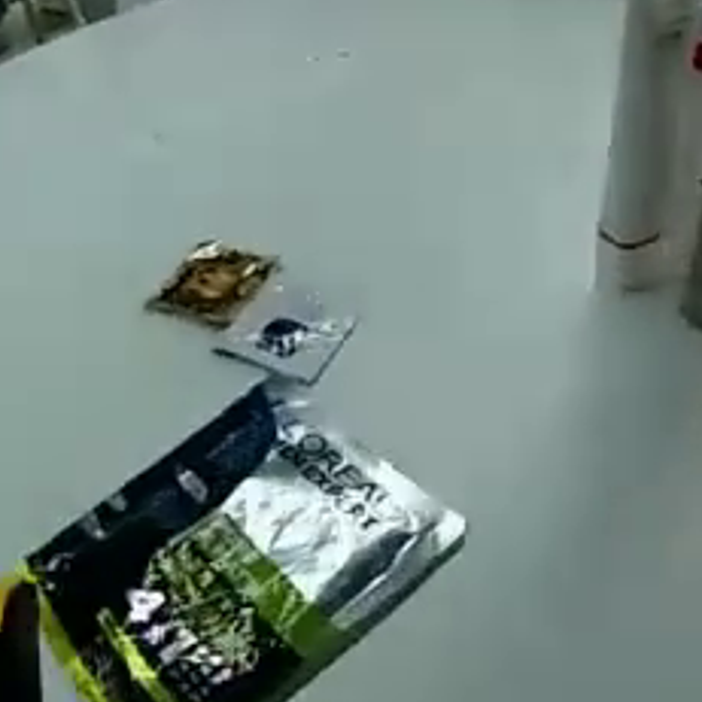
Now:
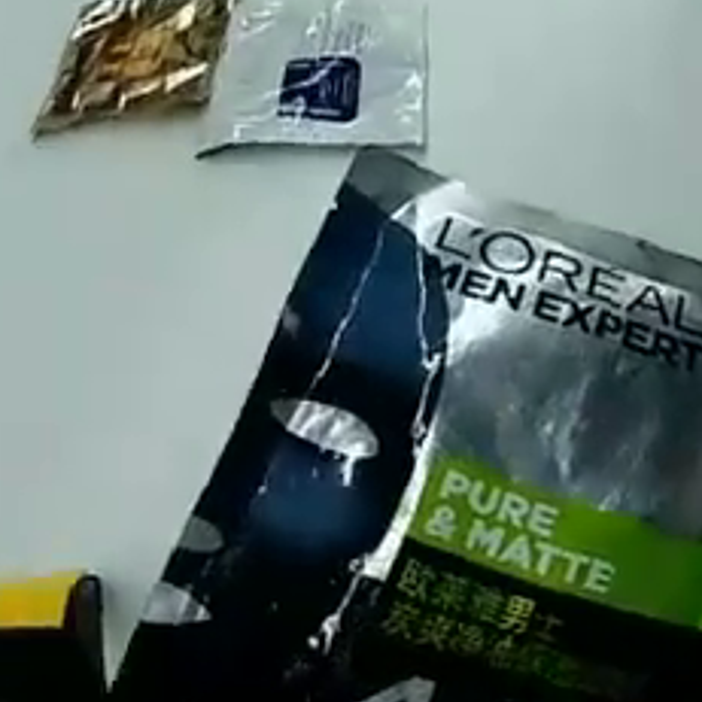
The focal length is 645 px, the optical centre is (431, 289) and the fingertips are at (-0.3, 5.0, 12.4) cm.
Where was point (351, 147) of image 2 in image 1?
[275, 371]
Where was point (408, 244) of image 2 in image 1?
[270, 424]
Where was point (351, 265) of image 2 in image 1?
[237, 422]
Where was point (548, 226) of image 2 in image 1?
[343, 440]
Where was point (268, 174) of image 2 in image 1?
[235, 372]
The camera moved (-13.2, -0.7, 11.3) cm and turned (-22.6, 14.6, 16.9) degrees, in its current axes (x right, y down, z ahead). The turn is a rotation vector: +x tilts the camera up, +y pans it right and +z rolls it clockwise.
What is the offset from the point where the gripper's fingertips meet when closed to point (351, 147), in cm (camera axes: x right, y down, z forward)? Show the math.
Same point in image 1: (275, 371)
Lens distortion: small
Without the rotation = (275, 371) rotated by (22.6, -14.6, -16.9) degrees = (78, 184)
Parallax in x = 78 - 351 = -273 px
Pixels from centre = 78 - 431 = -353 px
Depth = (focal length * move right - pixels from centre * move ahead) / parallax = (645 * (-13.2) - (-353) * 11.3) / (-273) = (-8514 - (-3988.9)) / (-273) = -4525.1 / (-273) = 16.6 cm
Right of the camera = (x - centre x) * depth / focal length = (351 - 431) * 16.6 / 645 = -2.1 cm
Down from the camera = (y - centre y) * depth / focal length = (147 - 289) * 16.6 / 645 = -3.7 cm
Offset = (right, down, depth) - fingertips = (-2.1, -3.7, 16.6) - (-0.3, 5.0, 12.4) = (-1.8, -8.7, 4.2) cm
If I closed now, would that point be between the fingertips? no
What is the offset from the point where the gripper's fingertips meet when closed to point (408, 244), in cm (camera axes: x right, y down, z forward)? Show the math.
Same point in image 1: (270, 424)
Lens distortion: small
Without the rotation = (270, 424) rotated by (22.6, -14.6, -16.9) degrees = (98, 240)
Parallax in x = 98 - 408 = -310 px
Pixels from centre = 98 - 431 = -333 px
Depth = (focal length * move right - pixels from centre * move ahead) / parallax = (645 * (-13.2) - (-333) * 11.3) / (-310) = (-8514 - (-3762.9)) / (-310) = -4751.1 / (-310) = 15.3 cm
Right of the camera = (x - centre x) * depth / focal length = (408 - 431) * 15.3 / 645 = -0.5 cm
Down from the camera = (y - centre y) * depth / focal length = (244 - 289) * 15.3 / 645 = -1.1 cm
Offset = (right, down, depth) - fingertips = (-0.5, -1.1, 15.3) - (-0.3, 5.0, 12.4) = (-0.2, -6.1, 2.9) cm
If I closed now, would that point be between the fingertips? no
